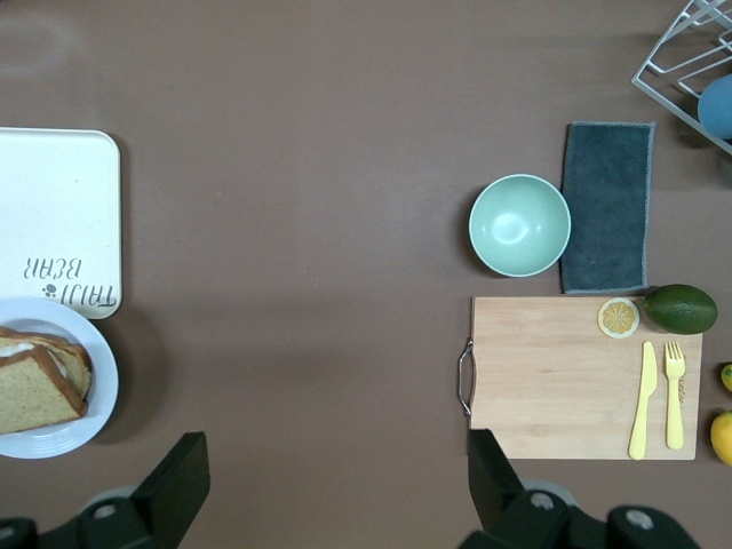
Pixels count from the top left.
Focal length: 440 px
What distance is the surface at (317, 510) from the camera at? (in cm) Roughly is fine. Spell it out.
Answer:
Sixty-five centimetres.
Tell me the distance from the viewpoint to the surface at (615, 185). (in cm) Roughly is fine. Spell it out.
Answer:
Sixty-one centimetres.
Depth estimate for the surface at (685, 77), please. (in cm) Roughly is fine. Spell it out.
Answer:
Sixty centimetres.
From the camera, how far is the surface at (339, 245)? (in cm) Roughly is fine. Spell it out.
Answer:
Sixty-two centimetres.
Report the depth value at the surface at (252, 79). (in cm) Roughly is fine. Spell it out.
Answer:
Sixty-one centimetres.
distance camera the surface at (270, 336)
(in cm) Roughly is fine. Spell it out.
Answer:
Sixty-three centimetres.
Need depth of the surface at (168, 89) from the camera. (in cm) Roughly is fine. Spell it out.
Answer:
Sixty-one centimetres.
